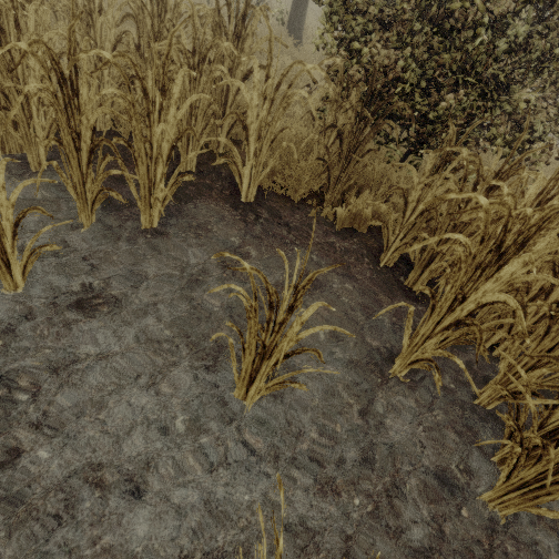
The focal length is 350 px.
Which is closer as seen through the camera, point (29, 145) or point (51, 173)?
point (29, 145)

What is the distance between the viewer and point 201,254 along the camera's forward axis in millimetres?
3165

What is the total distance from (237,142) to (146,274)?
276cm

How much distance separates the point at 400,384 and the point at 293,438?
98 cm

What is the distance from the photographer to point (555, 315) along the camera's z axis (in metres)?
2.05

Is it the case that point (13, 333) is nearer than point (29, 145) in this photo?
Yes

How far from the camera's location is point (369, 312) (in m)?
3.20

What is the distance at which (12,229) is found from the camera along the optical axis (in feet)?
6.96

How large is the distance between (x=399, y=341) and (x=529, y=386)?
3.26ft

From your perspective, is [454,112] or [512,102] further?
[454,112]

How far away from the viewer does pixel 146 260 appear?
2.96 metres

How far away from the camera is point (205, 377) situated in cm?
240

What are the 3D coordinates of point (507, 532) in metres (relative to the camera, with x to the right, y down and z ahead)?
(1.36, 1.50, 2.21)

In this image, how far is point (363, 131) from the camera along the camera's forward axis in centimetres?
362

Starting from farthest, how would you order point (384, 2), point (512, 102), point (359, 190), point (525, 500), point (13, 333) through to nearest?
point (359, 190) > point (384, 2) > point (512, 102) > point (13, 333) > point (525, 500)

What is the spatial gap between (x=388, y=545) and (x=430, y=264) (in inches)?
86.9

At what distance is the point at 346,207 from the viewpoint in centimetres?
405

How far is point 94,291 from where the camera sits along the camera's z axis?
2635 millimetres

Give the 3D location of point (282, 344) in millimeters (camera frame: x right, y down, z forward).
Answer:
(14, 287, 1631)

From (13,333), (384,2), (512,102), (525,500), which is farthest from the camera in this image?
(384,2)

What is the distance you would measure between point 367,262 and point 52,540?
3.08m

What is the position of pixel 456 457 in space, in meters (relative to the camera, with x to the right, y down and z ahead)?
(1.19, 1.18, 2.46)

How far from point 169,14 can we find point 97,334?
11.4 ft
